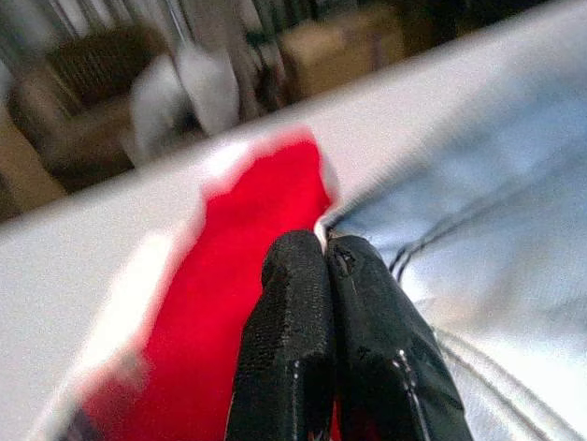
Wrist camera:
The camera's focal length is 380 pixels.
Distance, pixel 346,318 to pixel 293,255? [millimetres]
19
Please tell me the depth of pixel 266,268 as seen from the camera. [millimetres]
82
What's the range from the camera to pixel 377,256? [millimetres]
81
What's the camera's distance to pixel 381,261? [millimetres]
80
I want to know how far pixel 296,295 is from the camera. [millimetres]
66
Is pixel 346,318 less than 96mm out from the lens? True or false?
True
